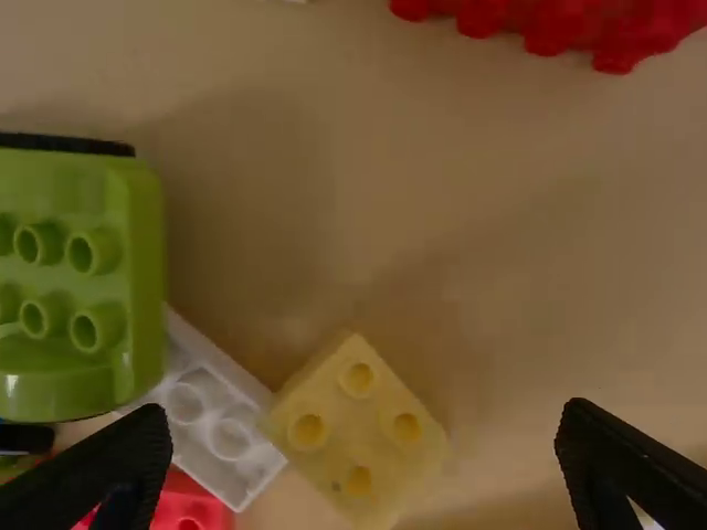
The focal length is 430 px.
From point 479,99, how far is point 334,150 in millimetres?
40

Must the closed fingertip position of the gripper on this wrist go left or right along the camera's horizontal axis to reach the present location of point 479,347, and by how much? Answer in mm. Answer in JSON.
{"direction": "right", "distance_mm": 33}

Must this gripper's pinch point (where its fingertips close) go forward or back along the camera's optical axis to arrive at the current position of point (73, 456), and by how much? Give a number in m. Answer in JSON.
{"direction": "back", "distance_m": 0.027}

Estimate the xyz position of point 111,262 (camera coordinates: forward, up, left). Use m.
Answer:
(0.091, 0.001, 0.054)

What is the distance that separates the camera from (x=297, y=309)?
0.414 ft

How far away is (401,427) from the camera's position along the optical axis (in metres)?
0.111

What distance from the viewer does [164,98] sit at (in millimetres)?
120

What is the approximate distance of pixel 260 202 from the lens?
0.401 ft

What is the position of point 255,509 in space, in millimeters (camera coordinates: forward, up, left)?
(140, -79, 35)

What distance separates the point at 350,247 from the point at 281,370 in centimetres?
4.3

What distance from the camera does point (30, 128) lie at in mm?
126

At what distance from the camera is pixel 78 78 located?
122 millimetres

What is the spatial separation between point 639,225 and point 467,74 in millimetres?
60

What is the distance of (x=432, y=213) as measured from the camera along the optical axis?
11.7 cm

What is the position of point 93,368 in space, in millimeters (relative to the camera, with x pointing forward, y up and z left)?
(95, -22, 60)

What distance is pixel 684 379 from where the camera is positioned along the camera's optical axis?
0.385 ft

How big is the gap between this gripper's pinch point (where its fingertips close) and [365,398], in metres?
0.014

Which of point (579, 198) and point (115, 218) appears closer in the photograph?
point (115, 218)

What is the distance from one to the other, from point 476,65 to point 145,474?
0.393 ft

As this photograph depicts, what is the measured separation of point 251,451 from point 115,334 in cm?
5.0

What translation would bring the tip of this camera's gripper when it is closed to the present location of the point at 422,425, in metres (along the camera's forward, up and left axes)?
(0.015, -0.006, -0.015)

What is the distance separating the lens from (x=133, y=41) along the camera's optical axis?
11.8 centimetres

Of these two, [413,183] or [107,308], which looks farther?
[413,183]

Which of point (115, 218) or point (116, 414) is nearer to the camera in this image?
point (115, 218)

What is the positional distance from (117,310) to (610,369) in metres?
0.127
